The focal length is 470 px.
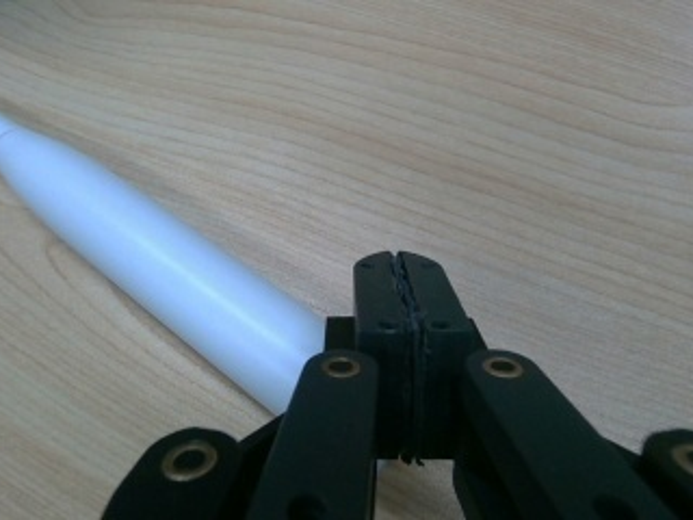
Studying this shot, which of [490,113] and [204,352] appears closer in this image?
[204,352]

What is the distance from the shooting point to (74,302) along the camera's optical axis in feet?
0.472

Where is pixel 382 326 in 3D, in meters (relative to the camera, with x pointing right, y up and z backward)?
(0.006, -0.011, -0.080)

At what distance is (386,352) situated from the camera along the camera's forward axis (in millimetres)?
79

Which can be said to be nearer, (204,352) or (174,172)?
(204,352)

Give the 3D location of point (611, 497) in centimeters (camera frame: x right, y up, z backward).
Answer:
(2.8, -2.5, -4.8)

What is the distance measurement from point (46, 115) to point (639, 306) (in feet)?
0.690

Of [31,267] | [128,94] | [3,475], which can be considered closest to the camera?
[3,475]

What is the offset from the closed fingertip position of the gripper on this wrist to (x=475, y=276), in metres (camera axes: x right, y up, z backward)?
(0.027, 0.004, -0.025)

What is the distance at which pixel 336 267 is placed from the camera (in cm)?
14.1

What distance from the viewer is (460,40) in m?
0.174

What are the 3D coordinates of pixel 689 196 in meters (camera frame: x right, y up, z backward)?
(0.106, 0.020, -0.142)

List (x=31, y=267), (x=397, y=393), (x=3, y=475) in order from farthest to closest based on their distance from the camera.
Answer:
(x=31, y=267) → (x=3, y=475) → (x=397, y=393)

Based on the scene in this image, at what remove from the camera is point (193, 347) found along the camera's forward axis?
13.1cm

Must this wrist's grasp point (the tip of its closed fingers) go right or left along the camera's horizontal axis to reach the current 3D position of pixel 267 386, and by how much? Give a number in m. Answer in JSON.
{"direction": "left", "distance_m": 0.027}

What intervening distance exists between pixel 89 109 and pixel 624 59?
19.6 cm

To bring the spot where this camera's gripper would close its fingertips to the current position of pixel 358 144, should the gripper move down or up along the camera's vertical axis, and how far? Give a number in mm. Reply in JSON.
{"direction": "up", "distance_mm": 48}

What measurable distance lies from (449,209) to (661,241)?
0.063 metres

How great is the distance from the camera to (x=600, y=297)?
0.131 m

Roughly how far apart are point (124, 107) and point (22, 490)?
128mm

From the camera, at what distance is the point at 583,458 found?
0.053m

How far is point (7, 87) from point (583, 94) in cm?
21.5

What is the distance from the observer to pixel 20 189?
0.504 ft

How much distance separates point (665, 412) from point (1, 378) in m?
0.182

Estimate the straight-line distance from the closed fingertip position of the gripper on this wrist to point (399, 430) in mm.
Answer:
38

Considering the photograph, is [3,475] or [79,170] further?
[79,170]

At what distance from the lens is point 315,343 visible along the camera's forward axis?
9.8cm
